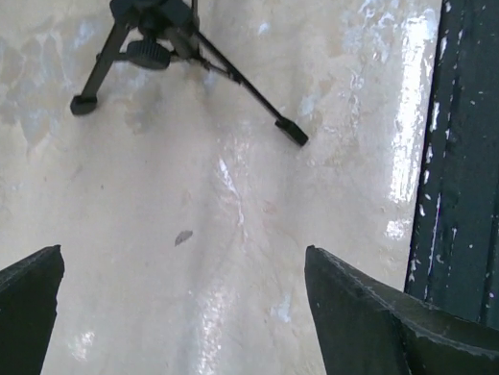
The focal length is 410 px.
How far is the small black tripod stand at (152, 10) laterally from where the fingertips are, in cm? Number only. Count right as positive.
-1.6

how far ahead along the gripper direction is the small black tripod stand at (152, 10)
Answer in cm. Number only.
10.8

